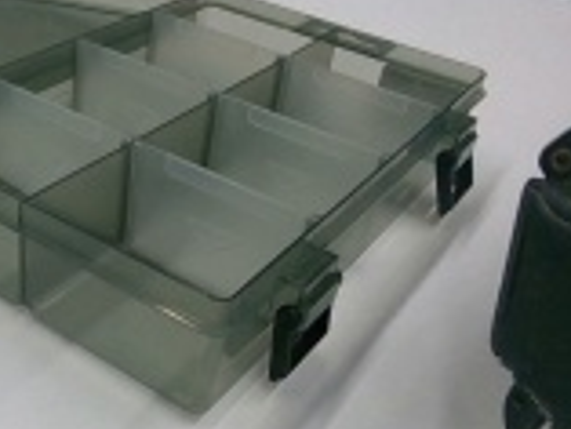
How far is point <445, 285> from where the picture was taken, in inches? -> About 11.2 inches
Point <452, 99>: more than 20 inches from the lens or not? Write 1 for yes and 0 for no. -> 0
20 inches: is point <249, 154> farther than that from the camera? Write 1 for yes and 0 for no. -> 0
Determine the distance from point <30, 401> to point <445, 285>. (in inches) -> About 5.9 inches
I want the depth gap: how far behind point <60, 59> is point <169, 23>, in inches? -> About 1.8 inches
What's the range from the camera to point <30, 401>, in inches? -> About 7.8 inches
From this vantage point, how far off is point <227, 339>, in inches? -> About 7.4 inches
How far are point <249, 154> and point <452, 99> from each other, in inches? -> About 3.0 inches
